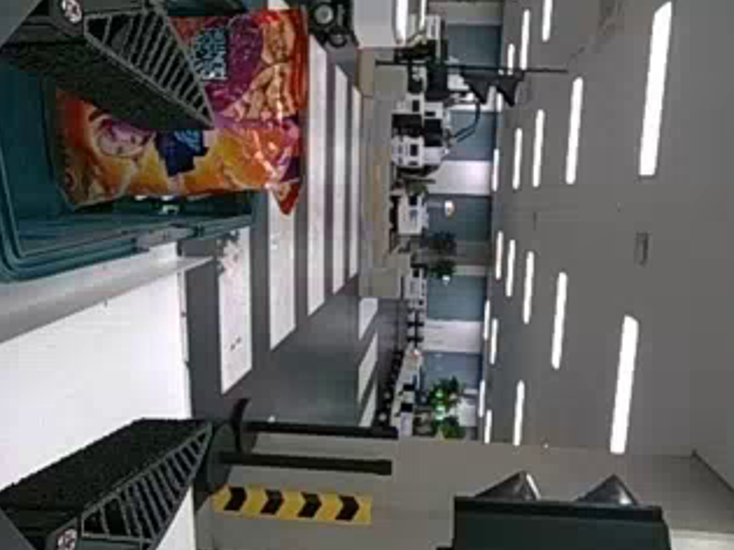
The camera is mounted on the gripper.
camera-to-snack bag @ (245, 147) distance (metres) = 0.4
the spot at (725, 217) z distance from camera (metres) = 2.8
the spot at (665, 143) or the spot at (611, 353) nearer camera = spot at (665, 143)
